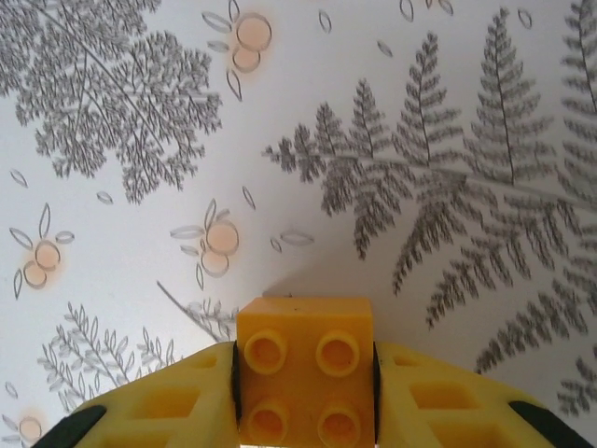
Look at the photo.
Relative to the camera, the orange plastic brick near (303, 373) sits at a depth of 3 inches.
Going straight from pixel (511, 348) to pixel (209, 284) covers 3 inches.
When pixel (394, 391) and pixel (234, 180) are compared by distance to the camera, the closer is pixel (394, 391).
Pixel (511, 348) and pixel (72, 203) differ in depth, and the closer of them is pixel (511, 348).
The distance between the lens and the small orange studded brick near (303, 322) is 3 inches.
